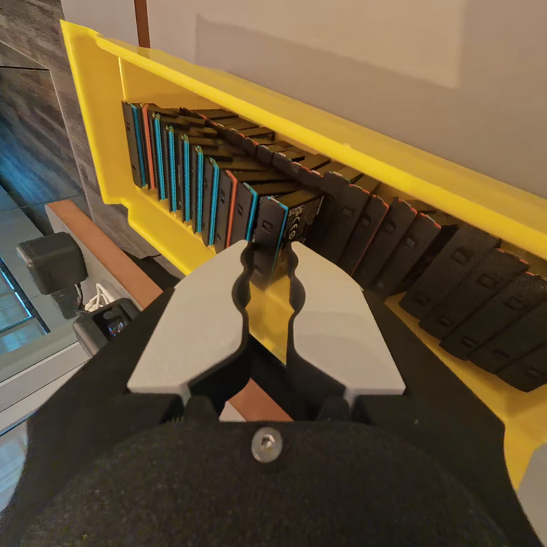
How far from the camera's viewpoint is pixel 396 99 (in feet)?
0.46

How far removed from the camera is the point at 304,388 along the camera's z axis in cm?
7.4

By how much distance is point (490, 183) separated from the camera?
117 millimetres

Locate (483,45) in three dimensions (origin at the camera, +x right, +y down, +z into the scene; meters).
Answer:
(0.093, -0.101, 0.113)

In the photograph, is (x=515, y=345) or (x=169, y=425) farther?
(x=515, y=345)

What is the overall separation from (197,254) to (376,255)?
111 millimetres

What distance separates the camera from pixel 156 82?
169 mm

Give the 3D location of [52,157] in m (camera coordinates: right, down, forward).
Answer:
(-2.360, -1.246, 2.743)

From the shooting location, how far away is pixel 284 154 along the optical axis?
0.15 metres

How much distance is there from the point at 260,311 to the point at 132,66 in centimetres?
16.9

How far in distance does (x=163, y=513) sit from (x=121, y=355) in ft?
0.13

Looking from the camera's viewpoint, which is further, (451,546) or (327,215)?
(327,215)

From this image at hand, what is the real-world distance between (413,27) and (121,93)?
17.0 centimetres

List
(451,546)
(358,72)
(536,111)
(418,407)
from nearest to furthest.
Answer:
(451,546), (418,407), (536,111), (358,72)

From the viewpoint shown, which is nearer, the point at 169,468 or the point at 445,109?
the point at 169,468

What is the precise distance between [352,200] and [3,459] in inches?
168.68

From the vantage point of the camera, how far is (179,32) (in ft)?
0.69

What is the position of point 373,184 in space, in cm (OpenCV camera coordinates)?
(5.6, -5.0, 14.5)

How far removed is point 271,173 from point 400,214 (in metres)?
0.07

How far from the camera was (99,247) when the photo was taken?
34.7cm

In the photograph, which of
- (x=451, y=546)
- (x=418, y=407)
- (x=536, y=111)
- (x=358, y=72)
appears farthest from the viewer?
(x=358, y=72)

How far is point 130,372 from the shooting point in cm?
6.6

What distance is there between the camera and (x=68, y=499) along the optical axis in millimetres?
43
